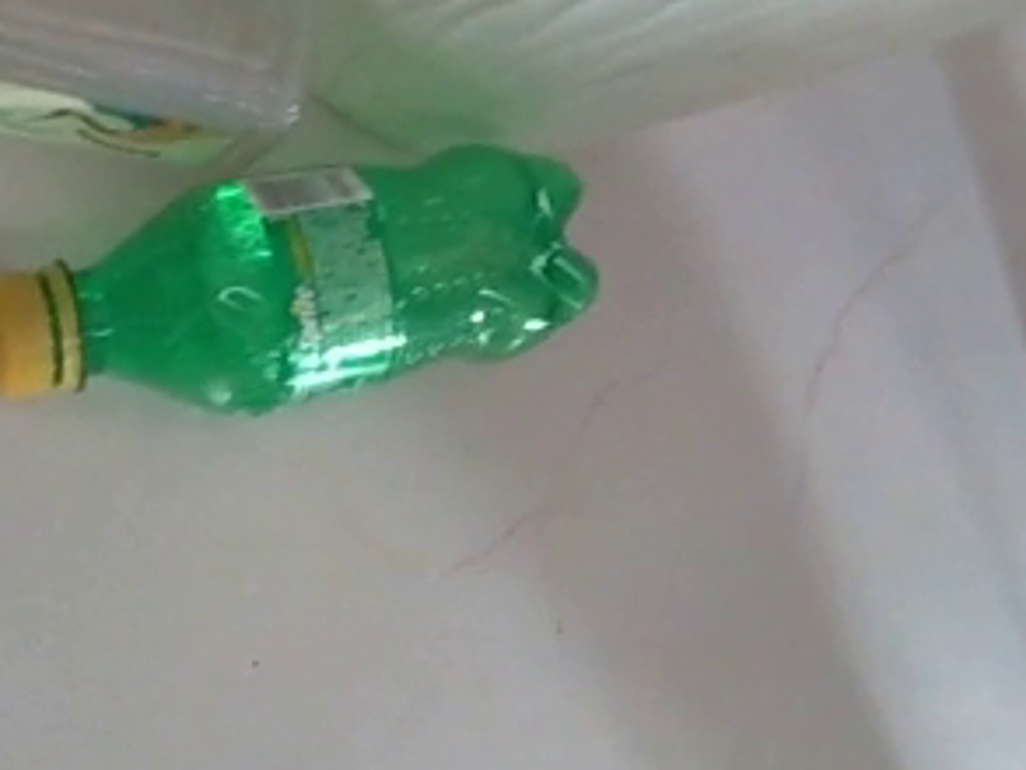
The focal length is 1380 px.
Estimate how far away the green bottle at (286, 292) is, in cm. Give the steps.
Actual size ~ 5.6 cm
Edges: (265, 175), (306, 395)
Size in pixels = sqrt((306 - 265)**2 + (395 - 175)**2) = 224 px
Distance = focal length * actual size / size in pixels = 1380 * 5.6 / 224 = 34.5 cm
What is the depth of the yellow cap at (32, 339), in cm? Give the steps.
Actual size ~ 2.8 cm
Edges: (23, 275), (40, 393)
Size in pixels = sqrt((40 - 23)**2 + (393 - 275)**2) = 119 px
Distance = focal length * actual size / size in pixels = 1380 * 2.8 / 119 = 32.5 cm
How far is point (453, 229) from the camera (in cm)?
36.2
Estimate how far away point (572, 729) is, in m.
0.419
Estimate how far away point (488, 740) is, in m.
0.399
